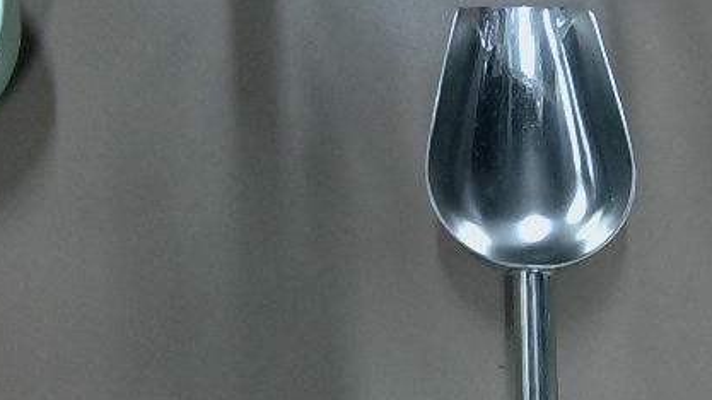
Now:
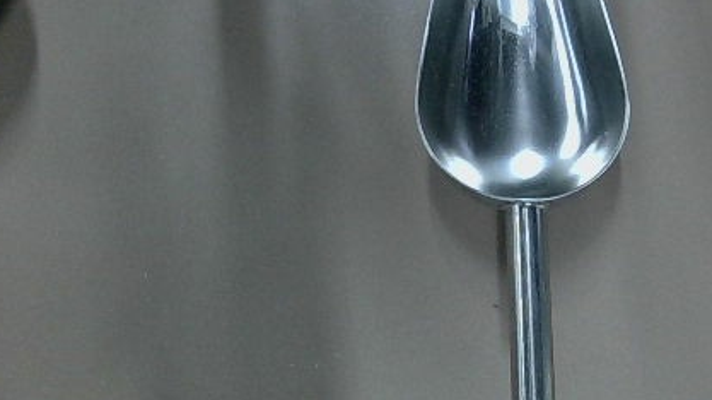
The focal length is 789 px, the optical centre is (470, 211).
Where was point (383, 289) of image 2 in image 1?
[390, 348]
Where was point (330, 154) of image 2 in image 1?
[340, 213]
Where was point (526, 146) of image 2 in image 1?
[534, 209]
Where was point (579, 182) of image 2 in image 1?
[586, 248]
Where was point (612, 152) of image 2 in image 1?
[618, 220]
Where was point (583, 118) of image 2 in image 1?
[590, 183]
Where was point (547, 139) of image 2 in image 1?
[554, 202]
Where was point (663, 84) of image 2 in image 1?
[669, 149]
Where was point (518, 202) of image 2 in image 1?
[525, 268]
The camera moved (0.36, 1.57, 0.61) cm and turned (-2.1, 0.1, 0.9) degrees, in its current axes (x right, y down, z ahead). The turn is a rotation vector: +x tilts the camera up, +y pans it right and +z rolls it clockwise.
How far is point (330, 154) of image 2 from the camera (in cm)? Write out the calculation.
Same point in image 1: (340, 213)
Lens distortion: small
With the camera's turn undone = (340, 213) rotated by (2.1, -0.1, -0.9) degrees = (338, 186)
Shift in y = 186 - 154 = 32 px
Pixels from centre = 186 - 211 = -25 px
Depth = (focal length * move down - pixels from centre * move ahead) / shift = (789 * 1.57 - (-25) * 0.61) / 32 = (1238.73 - (-15.25)) / 32 = 1253.98 / 32 = 39.2 cm
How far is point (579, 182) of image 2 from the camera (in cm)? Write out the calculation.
Same point in image 1: (586, 248)
Lens distortion: small
With the camera's turn undone = (586, 248) rotated by (2.1, -0.1, -0.9) degrees = (585, 217)
Shift in y = 217 - 182 = 35 px
Pixels from centre = 217 - 211 = 6 px
Depth = (focal length * move down - pixels from centre * move ahead) / shift = (789 * 1.57 - 6 * 0.61) / 35 = (1238.73 - 3.66) / 35 = 1235.07 / 35 = 35.3 cm
